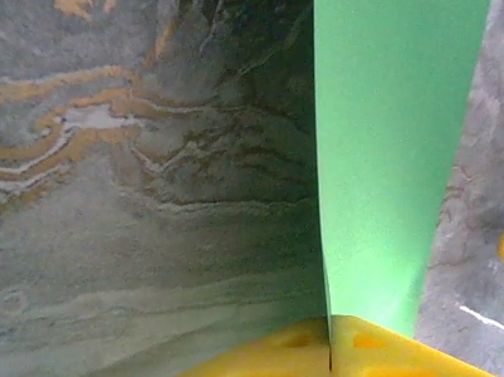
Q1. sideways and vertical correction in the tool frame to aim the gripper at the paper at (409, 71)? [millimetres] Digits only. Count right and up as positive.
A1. [19, 40]

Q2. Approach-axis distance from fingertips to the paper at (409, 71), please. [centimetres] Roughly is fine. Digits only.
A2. 5

